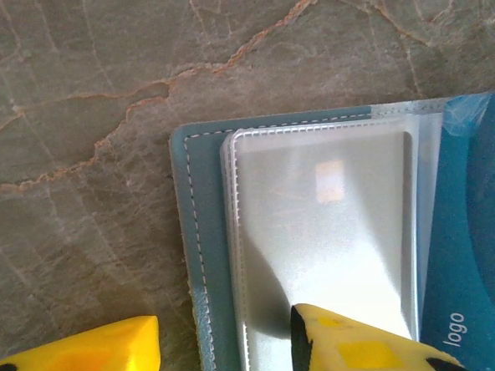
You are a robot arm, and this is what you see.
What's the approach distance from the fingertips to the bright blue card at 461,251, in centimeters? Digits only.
1.3
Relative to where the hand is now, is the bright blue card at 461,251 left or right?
right
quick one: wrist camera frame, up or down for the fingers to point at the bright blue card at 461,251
up
